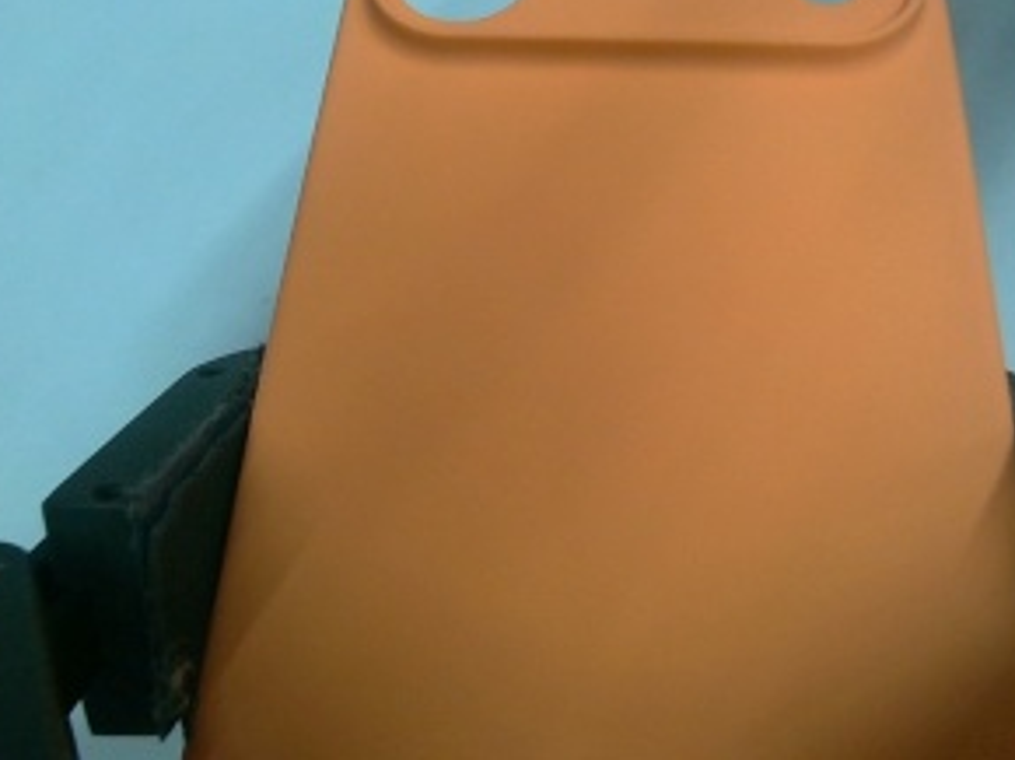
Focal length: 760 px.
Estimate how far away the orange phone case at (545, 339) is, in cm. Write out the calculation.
True size ≈ 6.8 cm
Edge pixels: (271, 339), (999, 339)
Size in the image = 999 - 271 = 728 px
Distance from the camera = focal length * true size / size in the image = 760 * 6.8 / 728 = 7.1 cm
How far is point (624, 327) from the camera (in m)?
0.071
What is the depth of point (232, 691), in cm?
6.2
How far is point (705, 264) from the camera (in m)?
0.072
